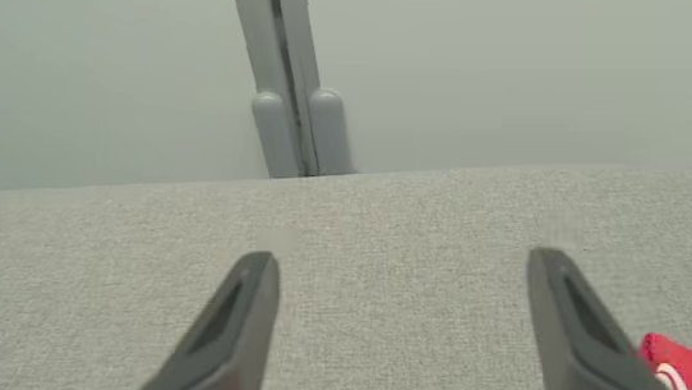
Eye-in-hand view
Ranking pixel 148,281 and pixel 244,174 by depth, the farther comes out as pixel 244,174.
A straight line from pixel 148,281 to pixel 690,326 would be eleven inches long.
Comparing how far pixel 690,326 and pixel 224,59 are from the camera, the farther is pixel 224,59.
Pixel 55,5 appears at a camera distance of twenty-eight inches.
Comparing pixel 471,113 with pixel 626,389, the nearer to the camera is pixel 626,389.
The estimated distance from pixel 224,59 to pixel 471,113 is twelve inches.
